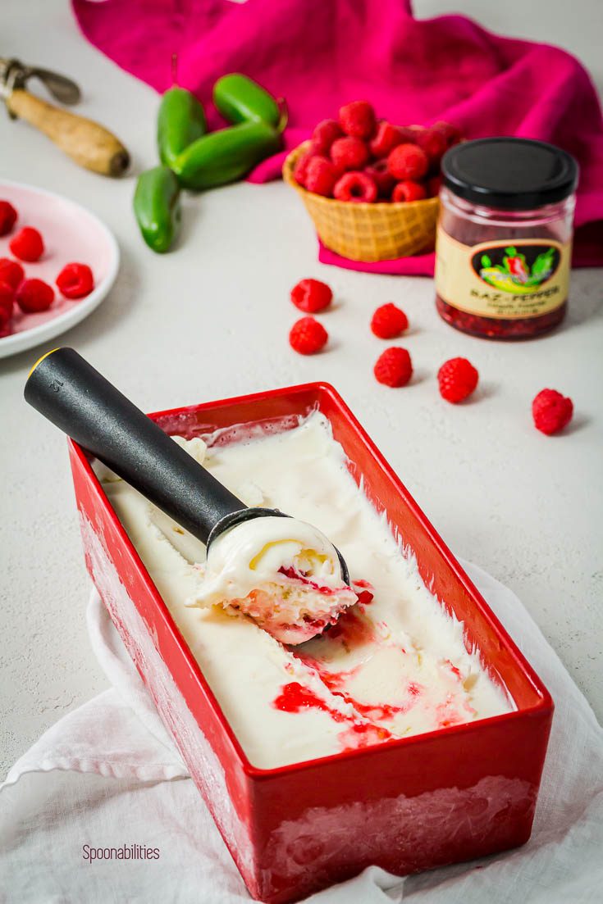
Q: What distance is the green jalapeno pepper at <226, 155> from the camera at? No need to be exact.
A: ~102 centimeters
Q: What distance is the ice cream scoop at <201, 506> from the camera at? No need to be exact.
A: ~66 centimeters
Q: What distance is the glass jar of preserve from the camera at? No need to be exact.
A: ~85 centimeters
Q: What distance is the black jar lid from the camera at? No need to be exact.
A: ~85 centimeters
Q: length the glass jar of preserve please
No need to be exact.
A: ~10 centimeters
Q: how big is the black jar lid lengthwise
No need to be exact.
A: ~6 centimeters
